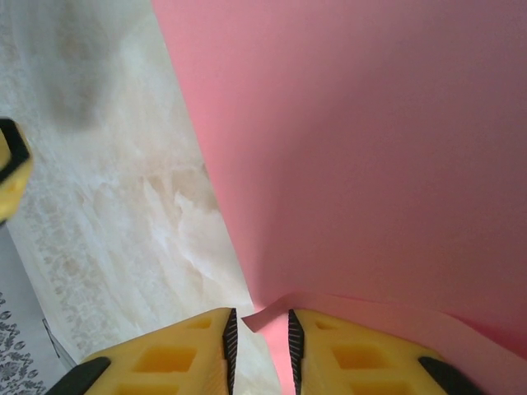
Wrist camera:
- How would you describe where the thin salmon-pink paper sheet at (361, 123) is, relative to the fingers, on all three gripper axes? Round it.
- 2 cm right, then 6 cm up, then 1 cm back
